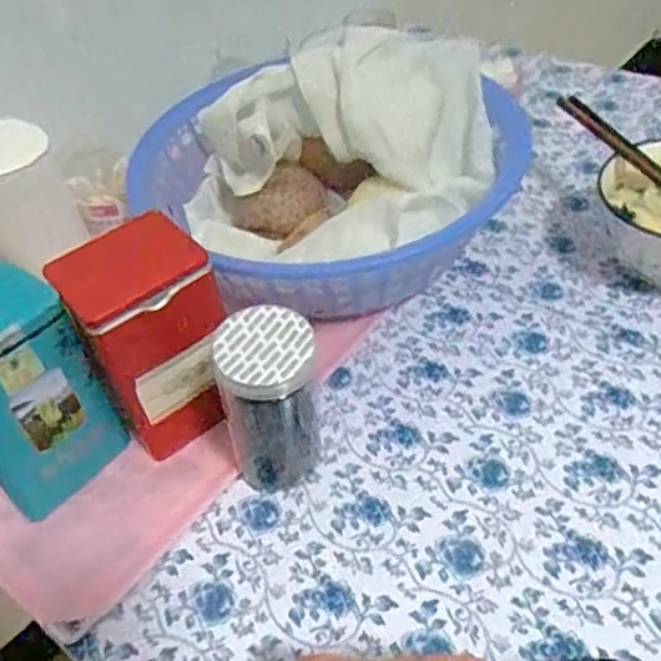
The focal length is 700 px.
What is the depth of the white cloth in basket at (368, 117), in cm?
58.7
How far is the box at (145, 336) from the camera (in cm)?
46.5
